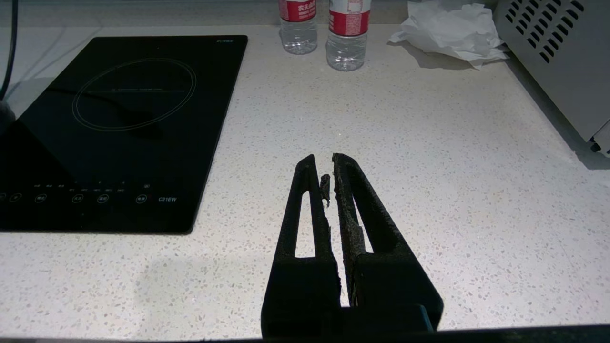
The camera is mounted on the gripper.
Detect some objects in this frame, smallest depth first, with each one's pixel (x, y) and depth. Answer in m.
1. gray metal appliance: [564, 45], 0.407 m
2. black induction cooktop: [124, 139], 0.416 m
3. clear plastic water bottle: [346, 44], 0.483 m
4. crumpled white tissue: [468, 32], 0.522 m
5. clear plastic water bottle: [298, 31], 0.522 m

